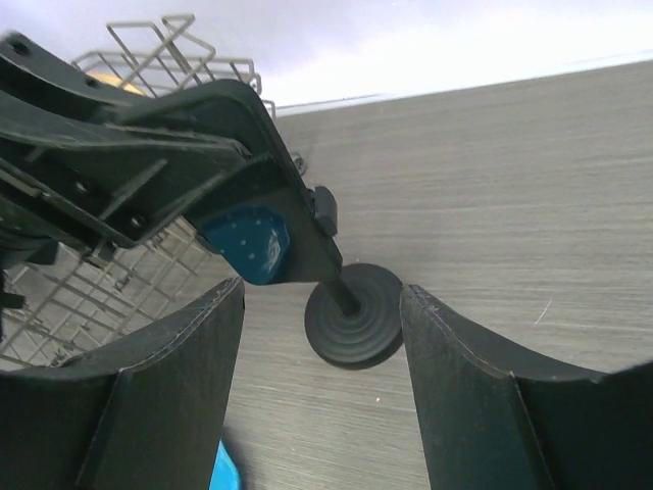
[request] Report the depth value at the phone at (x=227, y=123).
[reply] 18.0 cm
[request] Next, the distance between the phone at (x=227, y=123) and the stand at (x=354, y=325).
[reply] 25.8 cm
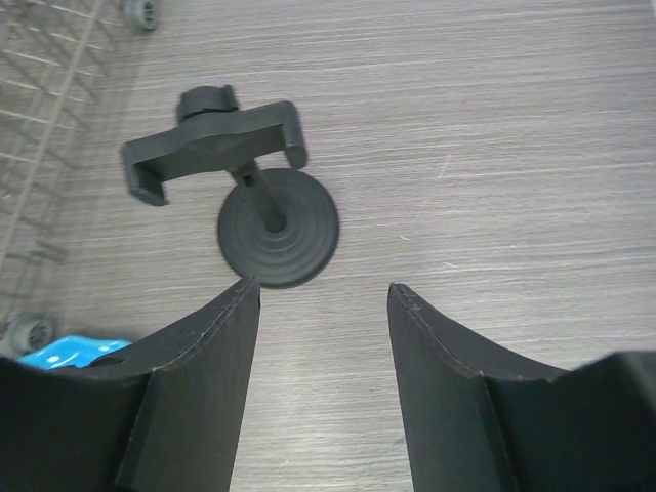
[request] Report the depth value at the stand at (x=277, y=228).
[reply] 34.5 cm
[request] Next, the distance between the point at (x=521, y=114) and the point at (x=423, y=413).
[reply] 37.8 cm
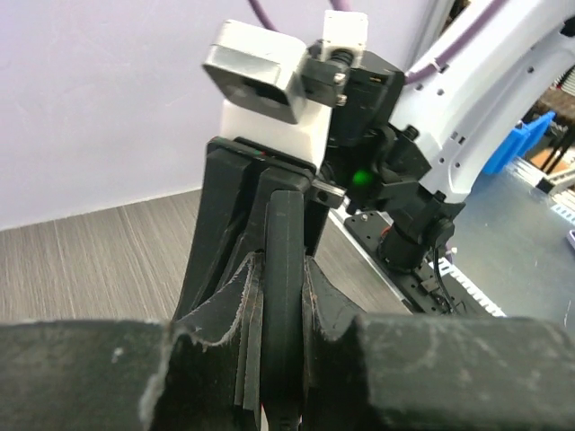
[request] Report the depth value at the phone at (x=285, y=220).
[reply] 12.3 cm
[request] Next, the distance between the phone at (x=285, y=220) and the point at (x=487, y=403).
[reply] 9.7 cm
